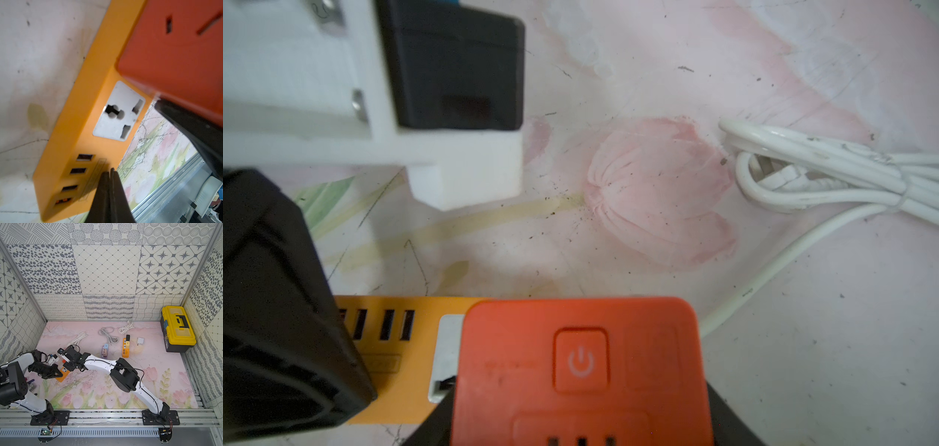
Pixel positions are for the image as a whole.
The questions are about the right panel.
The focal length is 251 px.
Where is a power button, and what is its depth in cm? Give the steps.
Pixel: (579, 367)
Endpoints: (553, 360), (608, 360)
Span in pixels = 608 - 553 = 55 px
Real span: about 1.2 cm
Distance from the camera = focal length * real span / span in pixels = 251 * 1.2 / 55 = 5.5 cm
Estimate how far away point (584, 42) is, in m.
0.211
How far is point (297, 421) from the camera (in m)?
0.089
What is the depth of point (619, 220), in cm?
16.8
